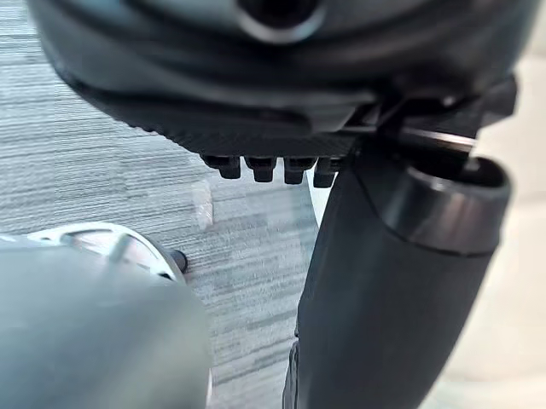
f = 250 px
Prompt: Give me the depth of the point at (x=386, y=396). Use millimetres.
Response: 55

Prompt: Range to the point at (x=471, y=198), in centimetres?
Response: 4.2

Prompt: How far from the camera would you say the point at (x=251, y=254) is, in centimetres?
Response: 64.5

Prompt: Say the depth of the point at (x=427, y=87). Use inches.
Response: 1.8

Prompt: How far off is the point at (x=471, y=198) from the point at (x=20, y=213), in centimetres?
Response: 78.1

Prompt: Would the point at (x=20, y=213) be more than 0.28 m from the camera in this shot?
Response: Yes.

